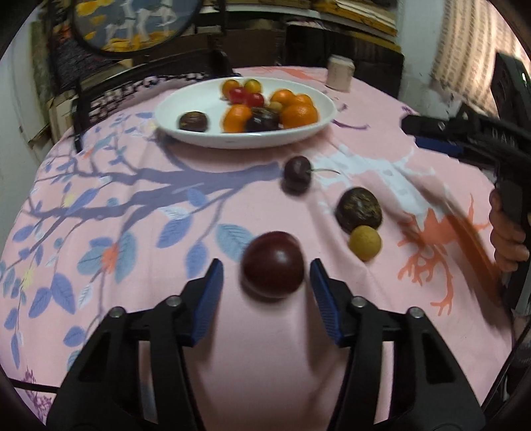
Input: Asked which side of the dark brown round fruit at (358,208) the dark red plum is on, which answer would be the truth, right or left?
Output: left
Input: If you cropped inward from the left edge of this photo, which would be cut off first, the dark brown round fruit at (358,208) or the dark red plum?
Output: the dark red plum
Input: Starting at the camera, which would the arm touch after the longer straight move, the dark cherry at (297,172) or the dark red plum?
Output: the dark cherry
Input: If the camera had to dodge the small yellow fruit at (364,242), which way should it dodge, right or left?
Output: left
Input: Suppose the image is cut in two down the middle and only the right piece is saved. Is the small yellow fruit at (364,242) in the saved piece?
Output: yes
